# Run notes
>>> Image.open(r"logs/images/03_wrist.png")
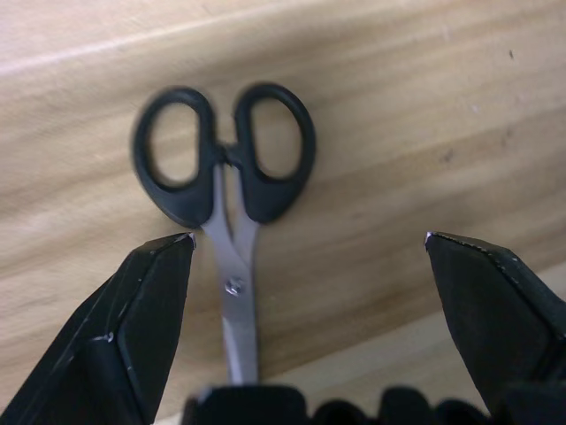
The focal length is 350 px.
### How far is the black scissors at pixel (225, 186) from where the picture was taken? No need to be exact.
12cm

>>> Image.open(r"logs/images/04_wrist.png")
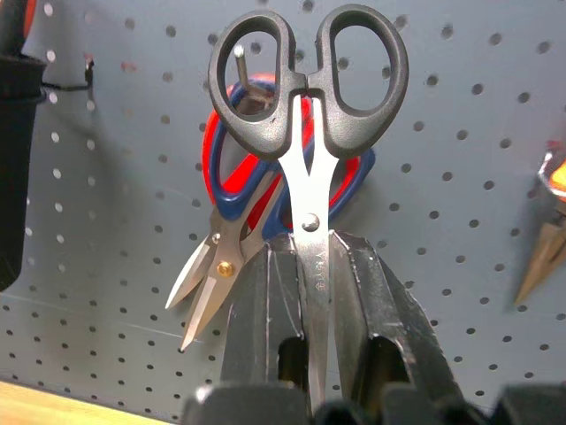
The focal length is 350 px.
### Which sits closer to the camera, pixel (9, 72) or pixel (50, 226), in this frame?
Pixel (9, 72)

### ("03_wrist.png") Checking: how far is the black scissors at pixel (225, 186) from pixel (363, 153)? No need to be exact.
5cm

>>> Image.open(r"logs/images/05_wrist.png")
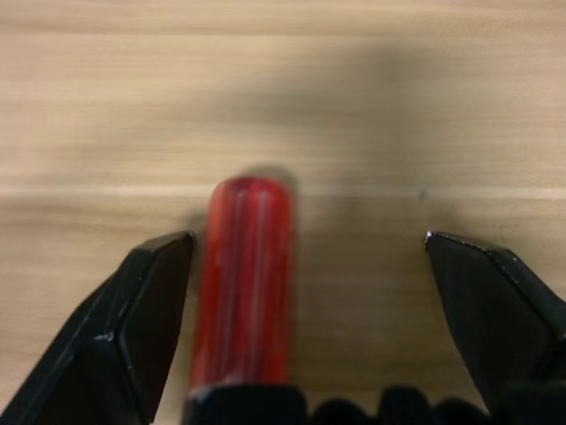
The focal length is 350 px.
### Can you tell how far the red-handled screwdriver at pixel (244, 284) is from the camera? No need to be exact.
9cm

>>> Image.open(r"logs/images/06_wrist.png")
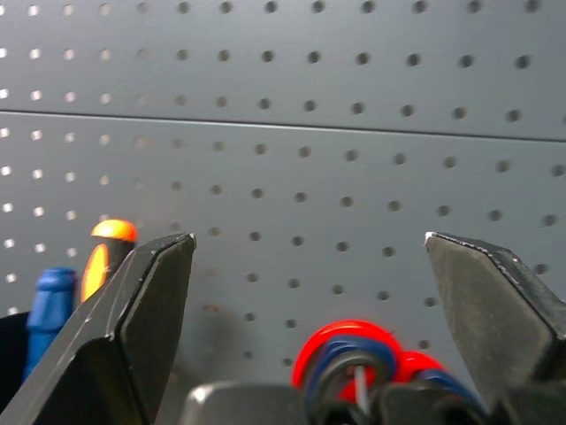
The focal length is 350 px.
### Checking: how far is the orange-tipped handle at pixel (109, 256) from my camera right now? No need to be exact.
18cm

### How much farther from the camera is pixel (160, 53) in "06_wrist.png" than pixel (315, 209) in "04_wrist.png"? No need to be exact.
10cm

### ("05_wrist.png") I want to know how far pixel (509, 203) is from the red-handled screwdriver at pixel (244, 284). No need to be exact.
9cm

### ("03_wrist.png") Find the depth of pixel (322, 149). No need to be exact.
13cm

